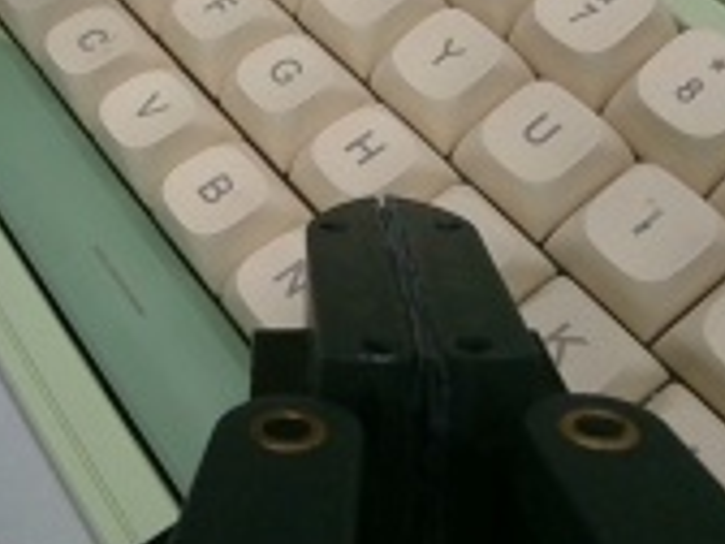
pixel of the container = Not in view
